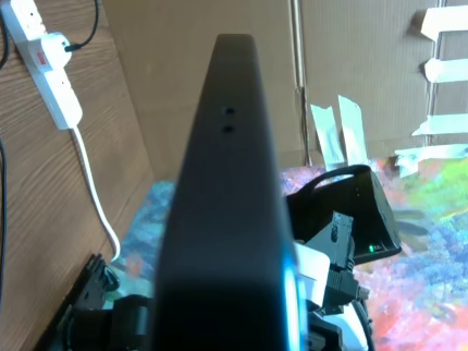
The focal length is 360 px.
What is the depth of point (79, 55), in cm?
70.0
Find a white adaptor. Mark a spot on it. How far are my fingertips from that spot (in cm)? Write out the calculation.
Where the fingertips would meet: at (214, 307), depth ≈ 9.5 cm
White adaptor: at (40, 45), depth ≈ 51.3 cm
Forward = object depth - fingertip depth = 51.3 - 9.5 = 41.8 cm
Right of the fingertips ≈ -25.7 cm
Down from the fingertips ≈ -23.3 cm
Straight-line distance = √(forward² + right² + down²) = √(41.8² + (-25.7)² + (-23.3)²) = 54.3 cm
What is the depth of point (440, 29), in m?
0.775
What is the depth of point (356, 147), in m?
0.938
